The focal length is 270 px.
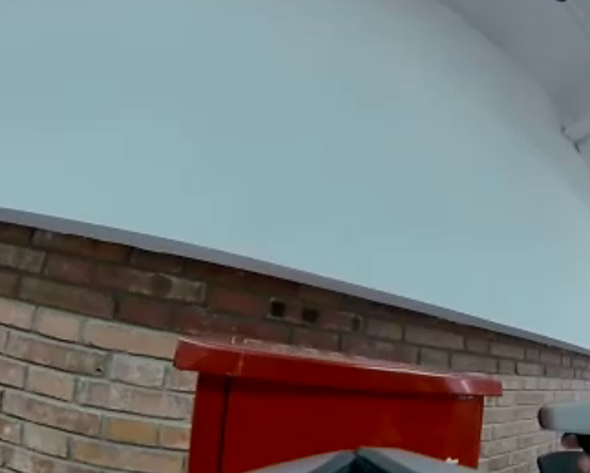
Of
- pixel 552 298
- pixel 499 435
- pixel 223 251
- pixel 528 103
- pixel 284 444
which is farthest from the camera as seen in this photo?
pixel 528 103

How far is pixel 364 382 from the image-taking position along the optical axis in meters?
0.210

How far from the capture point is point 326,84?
67.2 cm

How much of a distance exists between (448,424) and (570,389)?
1.348m

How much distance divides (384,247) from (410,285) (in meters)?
0.099

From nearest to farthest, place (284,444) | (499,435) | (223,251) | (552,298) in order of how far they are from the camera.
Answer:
(284,444) < (223,251) < (499,435) < (552,298)

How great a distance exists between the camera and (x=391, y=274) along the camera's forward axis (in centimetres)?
53.4

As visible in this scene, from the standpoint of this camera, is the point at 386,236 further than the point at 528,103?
No

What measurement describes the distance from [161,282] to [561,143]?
6.485 ft

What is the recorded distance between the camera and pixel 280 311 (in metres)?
0.586

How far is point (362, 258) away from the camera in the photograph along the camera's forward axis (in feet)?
1.734

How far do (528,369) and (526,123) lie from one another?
1.132 metres

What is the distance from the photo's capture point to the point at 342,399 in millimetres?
208

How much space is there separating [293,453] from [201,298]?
1.376 feet

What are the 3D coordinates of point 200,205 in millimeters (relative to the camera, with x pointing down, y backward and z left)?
(-55, -484, 160)

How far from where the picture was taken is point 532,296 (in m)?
0.660

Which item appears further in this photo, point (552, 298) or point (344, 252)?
point (552, 298)

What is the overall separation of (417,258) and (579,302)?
3.165 ft

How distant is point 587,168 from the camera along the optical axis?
4.127 ft

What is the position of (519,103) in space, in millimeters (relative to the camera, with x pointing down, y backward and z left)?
(-734, -1078, -1033)

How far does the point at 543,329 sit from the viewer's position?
63.4 cm

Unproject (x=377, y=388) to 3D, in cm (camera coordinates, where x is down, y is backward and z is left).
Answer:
(13.4, -21.1, -7.0)
